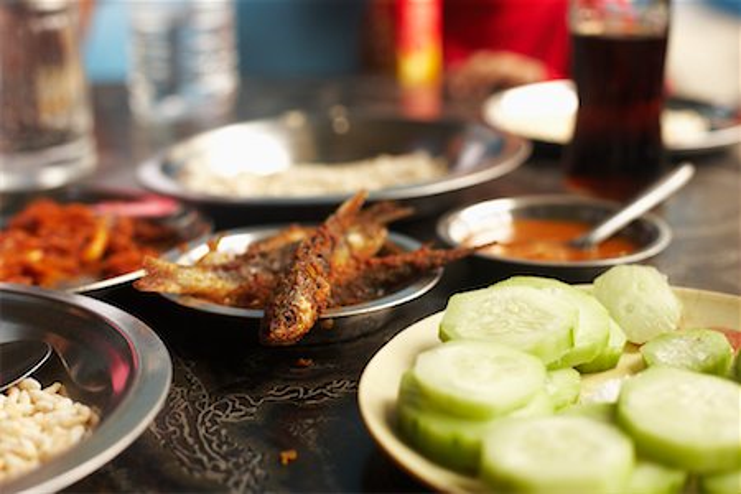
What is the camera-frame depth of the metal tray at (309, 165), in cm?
90.9
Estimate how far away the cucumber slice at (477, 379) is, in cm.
41.5
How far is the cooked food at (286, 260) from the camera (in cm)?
57.7
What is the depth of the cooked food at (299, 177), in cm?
82.4
